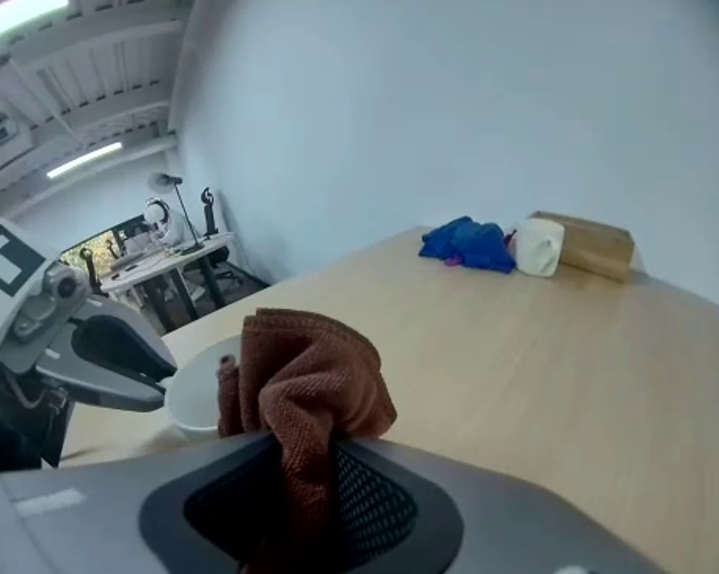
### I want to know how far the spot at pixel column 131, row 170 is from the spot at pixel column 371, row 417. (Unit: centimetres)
510.9 cm.

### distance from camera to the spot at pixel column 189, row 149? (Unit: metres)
2.464 m.

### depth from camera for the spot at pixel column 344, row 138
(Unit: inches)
34.6 in.

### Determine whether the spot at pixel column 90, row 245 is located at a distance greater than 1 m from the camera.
Yes.

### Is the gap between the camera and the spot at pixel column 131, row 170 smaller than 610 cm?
Yes.

